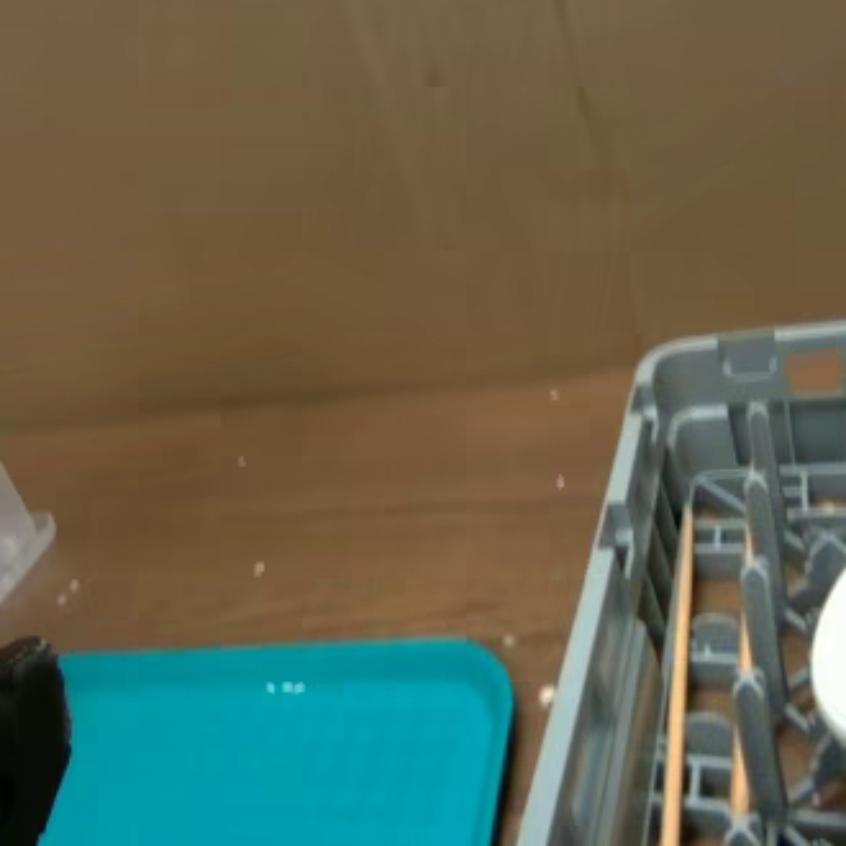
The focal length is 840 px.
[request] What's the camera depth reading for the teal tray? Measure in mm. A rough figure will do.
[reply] Around 404 millimeters.
